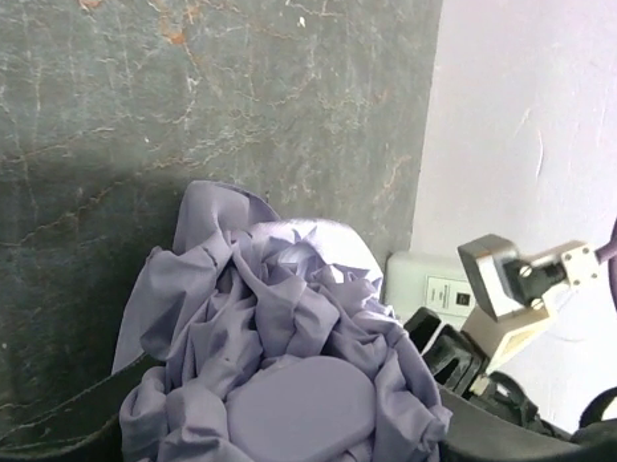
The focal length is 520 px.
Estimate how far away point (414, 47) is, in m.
0.624
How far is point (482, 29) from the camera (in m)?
0.763
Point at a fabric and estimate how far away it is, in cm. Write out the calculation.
Position in the image: (256, 292)
Edge pixels: (140, 382), (436, 390)
Apparent size = √((436 - 140)² + (390 - 382)²) = 296 px
Physical size ≈ 5.5 cm
Depth = focal length × physical size / apparent size = 520 × 5.5 / 296 = 9.7 cm
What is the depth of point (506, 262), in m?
0.273
